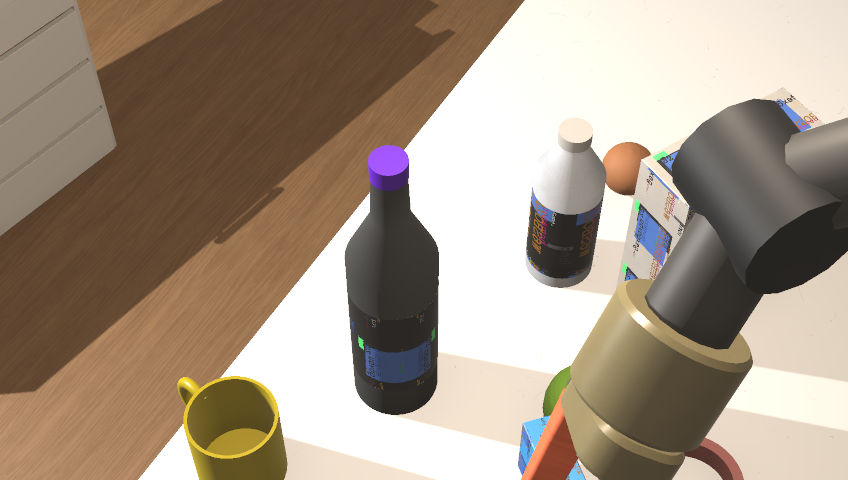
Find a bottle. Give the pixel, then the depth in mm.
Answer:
[393,294], 1019 mm

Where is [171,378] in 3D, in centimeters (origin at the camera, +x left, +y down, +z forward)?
(43.0, 23.6, 220.7)

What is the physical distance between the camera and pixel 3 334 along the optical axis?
2263mm

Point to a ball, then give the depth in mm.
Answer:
(624, 166), 1284 mm

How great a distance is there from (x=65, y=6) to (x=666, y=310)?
182.3 cm

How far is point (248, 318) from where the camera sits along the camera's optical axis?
2283 mm

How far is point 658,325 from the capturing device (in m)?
0.593

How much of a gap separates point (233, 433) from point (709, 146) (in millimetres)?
675

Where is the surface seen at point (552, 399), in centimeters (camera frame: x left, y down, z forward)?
(-11.0, 13.6, 110.7)

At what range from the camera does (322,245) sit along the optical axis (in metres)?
2.383

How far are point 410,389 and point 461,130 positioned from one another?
351 millimetres

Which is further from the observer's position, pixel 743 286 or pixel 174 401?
pixel 174 401

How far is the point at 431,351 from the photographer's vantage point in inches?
43.91

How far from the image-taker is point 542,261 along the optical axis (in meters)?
1.229

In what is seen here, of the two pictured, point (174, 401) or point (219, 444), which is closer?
point (219, 444)

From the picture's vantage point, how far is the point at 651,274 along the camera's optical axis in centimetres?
114.8

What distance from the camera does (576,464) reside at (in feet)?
3.445

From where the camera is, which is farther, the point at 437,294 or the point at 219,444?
the point at 219,444

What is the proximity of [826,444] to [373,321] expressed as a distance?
0.423 metres
